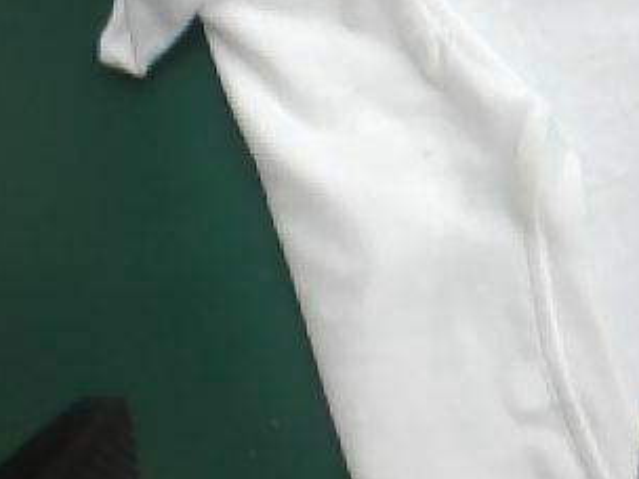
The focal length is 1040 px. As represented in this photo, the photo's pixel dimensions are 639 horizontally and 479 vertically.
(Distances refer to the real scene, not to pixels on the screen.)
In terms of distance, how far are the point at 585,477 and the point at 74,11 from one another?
26.4 cm

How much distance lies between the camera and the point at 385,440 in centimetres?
35.3

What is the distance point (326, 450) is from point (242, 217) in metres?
0.091

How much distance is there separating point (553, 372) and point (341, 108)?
0.413ft

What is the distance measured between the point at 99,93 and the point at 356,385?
15.7 cm

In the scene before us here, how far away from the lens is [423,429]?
1.157ft

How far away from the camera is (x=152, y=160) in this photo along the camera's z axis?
0.404 m

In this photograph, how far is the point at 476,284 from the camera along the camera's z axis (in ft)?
1.180

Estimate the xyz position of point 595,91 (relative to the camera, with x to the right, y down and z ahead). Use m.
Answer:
(0.102, -0.055, 0.378)

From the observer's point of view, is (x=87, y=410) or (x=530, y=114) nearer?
(x=87, y=410)

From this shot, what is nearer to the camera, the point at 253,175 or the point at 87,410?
the point at 87,410

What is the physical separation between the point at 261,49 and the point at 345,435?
0.485ft

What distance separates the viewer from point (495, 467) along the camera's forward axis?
338 millimetres

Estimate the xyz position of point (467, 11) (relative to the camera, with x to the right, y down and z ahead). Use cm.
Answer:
(5.7, -8.8, 39.2)

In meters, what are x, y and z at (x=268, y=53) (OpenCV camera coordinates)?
(-0.020, -0.071, 0.395)

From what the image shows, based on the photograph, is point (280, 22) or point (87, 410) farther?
point (280, 22)

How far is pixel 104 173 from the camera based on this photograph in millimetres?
406

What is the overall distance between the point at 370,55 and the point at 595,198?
0.100 m

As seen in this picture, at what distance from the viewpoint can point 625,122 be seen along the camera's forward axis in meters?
0.374

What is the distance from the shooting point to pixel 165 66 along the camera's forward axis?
0.411 m

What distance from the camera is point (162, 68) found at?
411 millimetres
